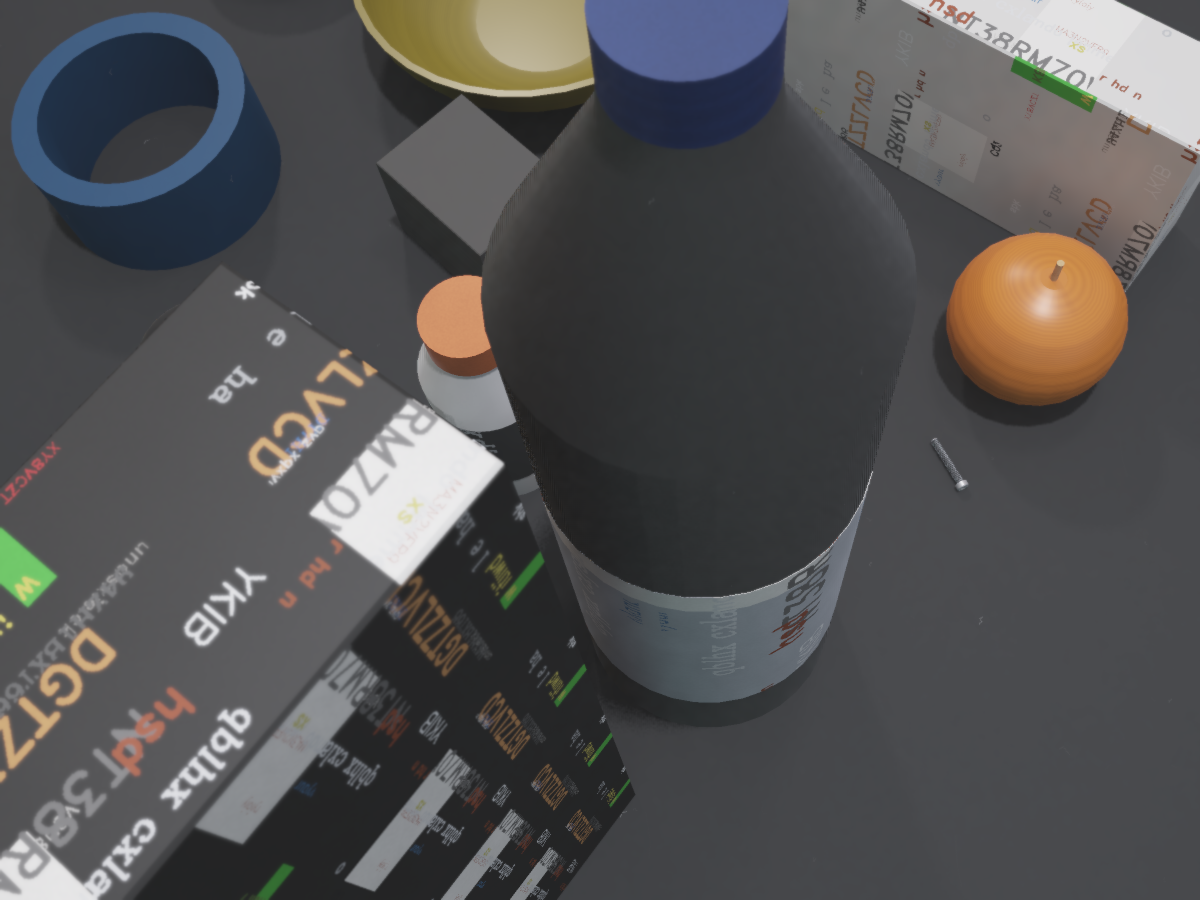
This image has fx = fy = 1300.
Operator: What is the depth value of pixel (522,479), in millimetres? Use a full sentence.
Robot: The range from the camera to pixel (522,479) is 487 mm.
Operator: In this image, which is closer: the bottle located at (700,353) or pixel (507,500)? Use a full sentence.
Robot: Between the bottle located at (700,353) and pixel (507,500), the one closer to the camera is pixel (507,500).
Operator: Need to know the nearer one: the bolt located at (949,465) or pixel (874,335). Use a full sentence.
Robot: Of the two, the bolt located at (949,465) and pixel (874,335), the one nearest the camera is pixel (874,335).
Operator: please estimate depth for pixel (79,58)
In millimetres, please. Use a full sentence.
Robot: The camera sees pixel (79,58) at a depth of 546 mm.
Operator: Give the 3D distance separating the bolt located at (949,465) and the bottle located at (700,353). In millimetres, please. Reply in plain English.
Robot: Straight-line distance, the bolt located at (949,465) to the bottle located at (700,353): 282 mm.
Operator: How far into the scene is pixel (468,88), counting from the camera, in millimetres? Use a full sentence.
Robot: The depth of pixel (468,88) is 522 mm.
Operator: Can you tell how far pixel (615,780) is from the camera, in millimetres? Use a full sentence.
Robot: Pixel (615,780) appears at a camera distance of 401 mm.
Operator: How far off is pixel (958,358) from pixel (522,479), in millimetres? Use a full sentence.
Robot: Pixel (522,479) and pixel (958,358) are 167 mm apart.
